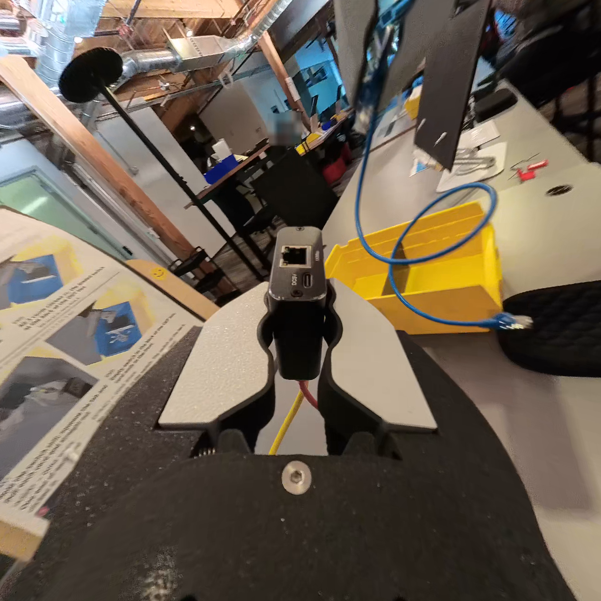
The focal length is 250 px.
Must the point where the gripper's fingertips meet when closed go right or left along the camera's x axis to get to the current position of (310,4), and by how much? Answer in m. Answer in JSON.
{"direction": "right", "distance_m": 0.178}

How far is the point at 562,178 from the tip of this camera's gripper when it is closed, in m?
0.670

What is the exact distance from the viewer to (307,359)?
11.8 centimetres

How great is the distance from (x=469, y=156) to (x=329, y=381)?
3.454ft

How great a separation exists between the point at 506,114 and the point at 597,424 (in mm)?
1182

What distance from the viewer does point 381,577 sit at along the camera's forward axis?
0.038 metres

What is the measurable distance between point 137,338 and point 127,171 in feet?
18.048

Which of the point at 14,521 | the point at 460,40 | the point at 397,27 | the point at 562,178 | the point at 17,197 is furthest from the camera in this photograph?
the point at 17,197

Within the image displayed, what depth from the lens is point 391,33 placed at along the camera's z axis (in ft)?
0.485

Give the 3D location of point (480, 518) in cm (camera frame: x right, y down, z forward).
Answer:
(3.2, 3.9, 4.5)

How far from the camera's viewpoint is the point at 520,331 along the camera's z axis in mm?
316

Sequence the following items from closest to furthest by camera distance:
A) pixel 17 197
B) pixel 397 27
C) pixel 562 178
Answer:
pixel 397 27, pixel 562 178, pixel 17 197

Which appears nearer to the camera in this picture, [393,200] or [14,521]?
[14,521]

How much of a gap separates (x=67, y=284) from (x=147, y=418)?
40.7 cm

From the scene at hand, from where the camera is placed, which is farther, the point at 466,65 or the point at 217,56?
the point at 217,56

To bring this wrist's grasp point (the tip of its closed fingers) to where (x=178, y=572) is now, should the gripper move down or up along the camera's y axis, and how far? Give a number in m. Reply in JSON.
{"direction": "down", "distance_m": 0.050}

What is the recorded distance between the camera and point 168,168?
1.746 meters

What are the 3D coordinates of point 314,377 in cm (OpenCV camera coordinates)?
(0.7, 3.9, 12.8)

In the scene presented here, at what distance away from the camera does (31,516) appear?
253 mm

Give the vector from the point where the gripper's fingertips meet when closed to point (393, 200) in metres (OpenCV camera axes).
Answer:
(0.347, -0.365, 0.795)

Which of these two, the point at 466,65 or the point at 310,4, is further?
the point at 310,4

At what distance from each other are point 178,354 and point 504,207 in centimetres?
68.2

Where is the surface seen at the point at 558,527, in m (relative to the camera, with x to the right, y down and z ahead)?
(0.212, 0.187, 0.207)

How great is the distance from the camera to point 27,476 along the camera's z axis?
0.860 ft

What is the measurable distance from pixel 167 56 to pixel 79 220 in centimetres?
262.0

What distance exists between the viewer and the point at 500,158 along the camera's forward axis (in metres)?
0.740

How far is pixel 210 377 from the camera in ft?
0.242
